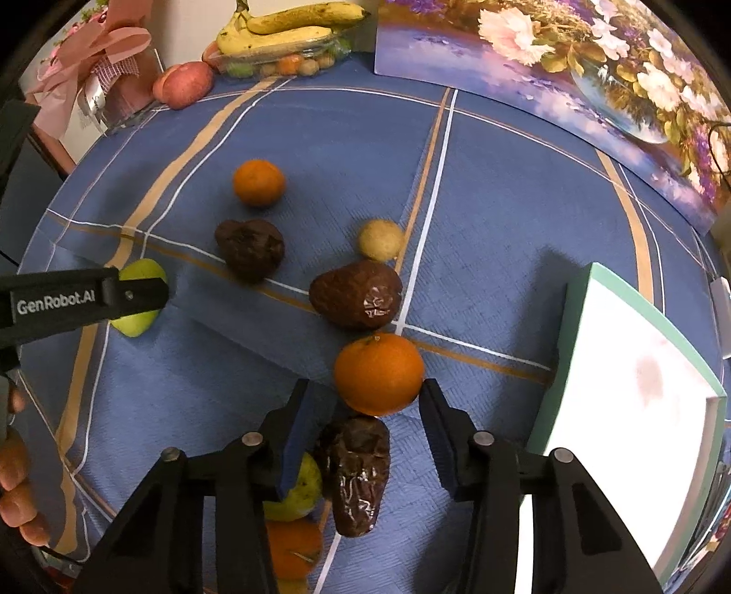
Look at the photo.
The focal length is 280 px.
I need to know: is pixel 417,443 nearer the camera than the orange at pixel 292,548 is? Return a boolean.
false
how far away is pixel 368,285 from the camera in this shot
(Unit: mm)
125mm
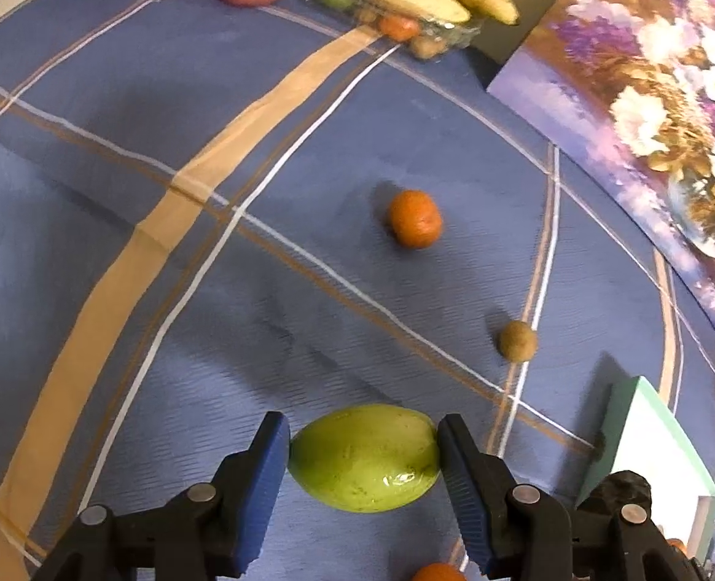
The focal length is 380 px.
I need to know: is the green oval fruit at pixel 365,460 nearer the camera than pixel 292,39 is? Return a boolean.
true
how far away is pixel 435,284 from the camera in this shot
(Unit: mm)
224mm
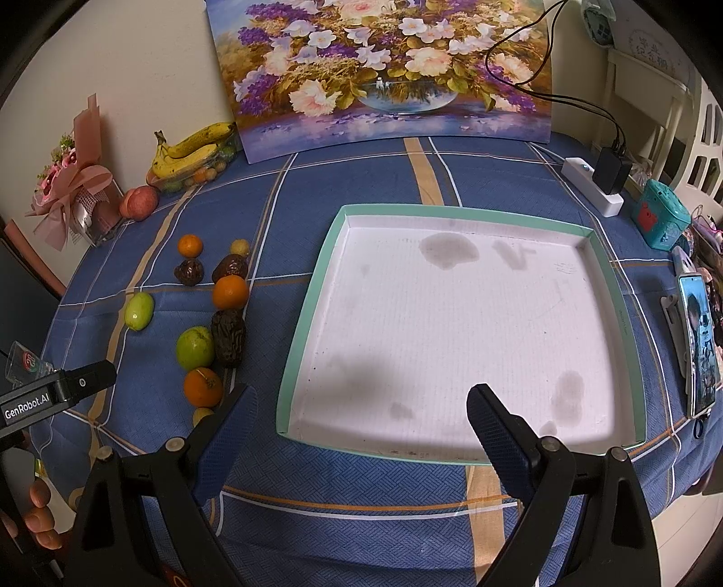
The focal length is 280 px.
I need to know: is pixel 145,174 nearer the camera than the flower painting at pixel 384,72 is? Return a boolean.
false
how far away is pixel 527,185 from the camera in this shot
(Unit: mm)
303mm
